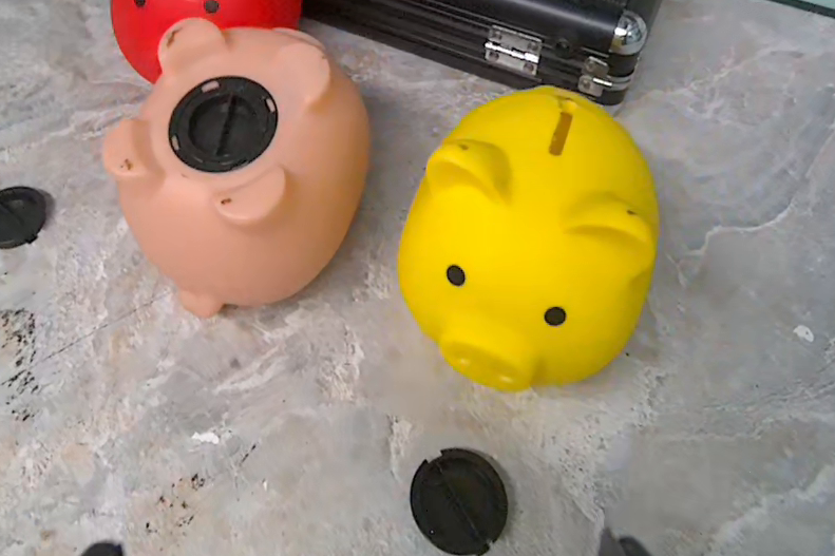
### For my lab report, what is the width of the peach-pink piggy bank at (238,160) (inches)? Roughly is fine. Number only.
4

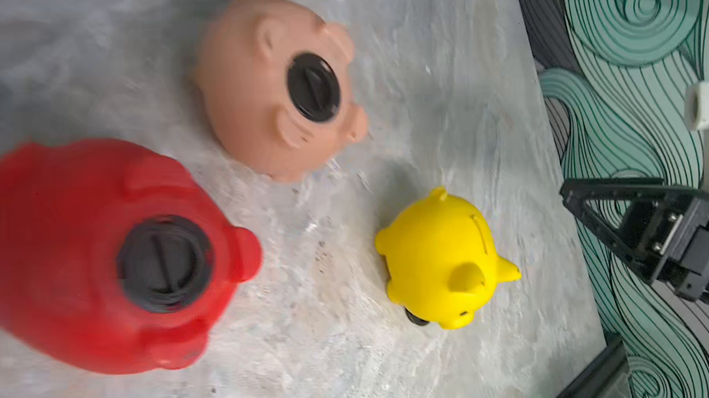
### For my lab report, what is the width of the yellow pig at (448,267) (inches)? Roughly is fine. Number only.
5

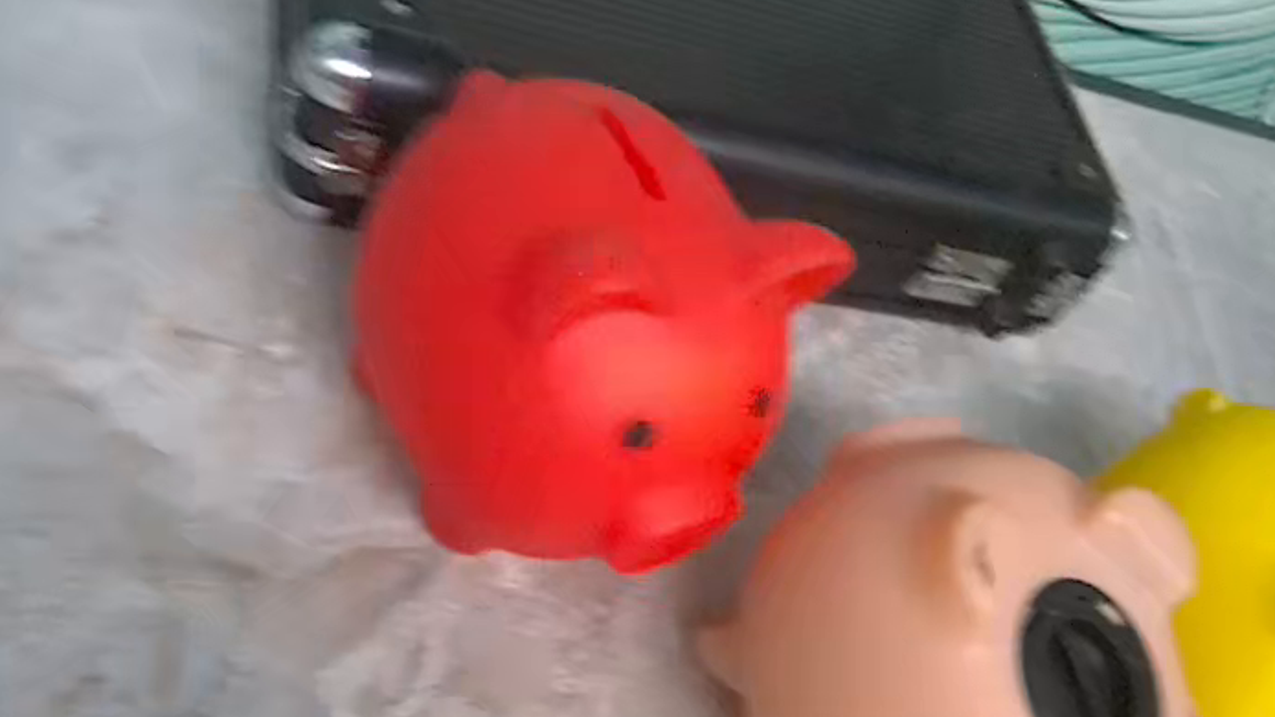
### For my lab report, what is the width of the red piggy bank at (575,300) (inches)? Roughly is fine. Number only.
4

